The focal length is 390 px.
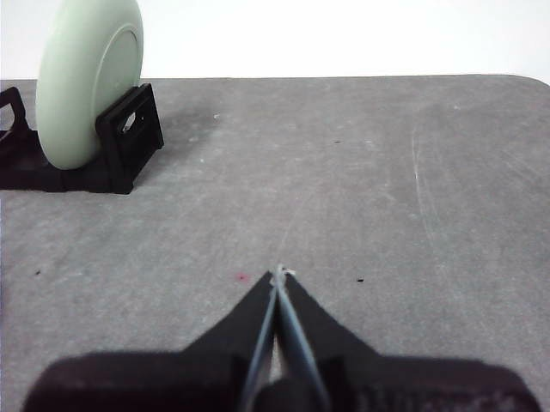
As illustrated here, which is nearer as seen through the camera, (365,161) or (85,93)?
(85,93)

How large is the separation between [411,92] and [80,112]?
1.635 ft

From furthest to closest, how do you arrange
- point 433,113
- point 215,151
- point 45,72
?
point 433,113 → point 215,151 → point 45,72

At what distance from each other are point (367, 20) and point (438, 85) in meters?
0.162

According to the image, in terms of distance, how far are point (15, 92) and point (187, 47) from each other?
318 millimetres

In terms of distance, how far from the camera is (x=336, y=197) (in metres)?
0.380

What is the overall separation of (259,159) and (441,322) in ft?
0.884

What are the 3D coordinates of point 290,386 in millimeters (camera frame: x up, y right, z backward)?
(-44, 2, -95)

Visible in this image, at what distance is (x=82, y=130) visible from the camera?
0.347 m

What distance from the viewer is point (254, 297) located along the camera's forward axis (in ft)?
0.346

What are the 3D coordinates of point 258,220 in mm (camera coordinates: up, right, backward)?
(-14, -22, -352)

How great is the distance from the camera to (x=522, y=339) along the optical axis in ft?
0.800

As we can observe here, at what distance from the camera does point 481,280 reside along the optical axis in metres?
0.285

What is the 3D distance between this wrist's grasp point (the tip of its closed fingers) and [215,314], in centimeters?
14.7

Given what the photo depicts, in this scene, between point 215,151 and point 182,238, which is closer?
point 182,238

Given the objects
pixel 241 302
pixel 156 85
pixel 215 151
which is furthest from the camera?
pixel 156 85

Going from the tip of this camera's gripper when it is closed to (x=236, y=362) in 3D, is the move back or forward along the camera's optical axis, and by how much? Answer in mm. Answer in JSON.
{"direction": "back", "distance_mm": 71}

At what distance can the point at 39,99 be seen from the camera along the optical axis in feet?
1.004

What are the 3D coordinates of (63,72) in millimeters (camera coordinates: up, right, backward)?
(104, -171, -305)

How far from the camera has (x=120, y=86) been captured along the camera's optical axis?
39.6cm

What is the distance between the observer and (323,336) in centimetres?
8.6

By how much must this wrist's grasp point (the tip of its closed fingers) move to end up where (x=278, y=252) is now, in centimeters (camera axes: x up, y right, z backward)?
(-1.3, -0.3, -18.1)

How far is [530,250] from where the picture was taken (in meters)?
0.311

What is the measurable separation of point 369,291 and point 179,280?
14.1cm

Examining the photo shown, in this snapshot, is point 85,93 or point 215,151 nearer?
point 85,93

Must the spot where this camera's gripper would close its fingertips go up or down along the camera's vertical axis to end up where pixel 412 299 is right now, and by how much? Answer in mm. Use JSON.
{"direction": "down", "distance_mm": 41}

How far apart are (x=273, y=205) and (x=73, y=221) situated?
18.3 cm
